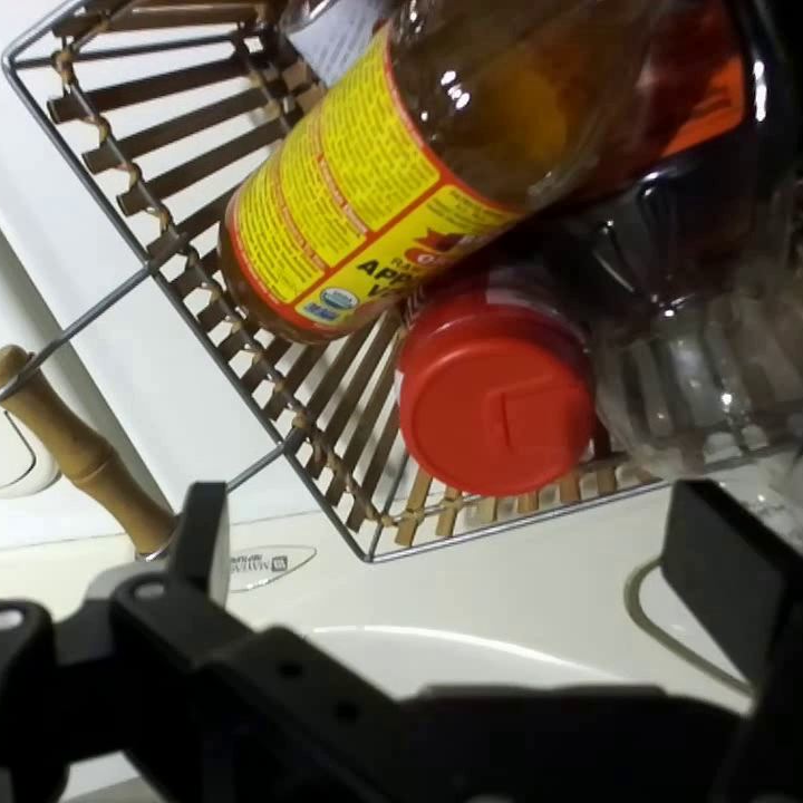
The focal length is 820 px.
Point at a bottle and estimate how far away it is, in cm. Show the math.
Location: (444, 143)
Edge pixels: (353, 67), (523, 217)
Span in pixels = √((523 − 353)² + (217 − 67)²) = 227 px
Real span ≈ 6.5 cm
Distance from the camera = focal length × real span / span in pixels = 820 × 6.5 / 227 = 23.5 cm
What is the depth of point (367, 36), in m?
0.280
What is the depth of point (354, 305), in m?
0.282
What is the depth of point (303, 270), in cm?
27.5
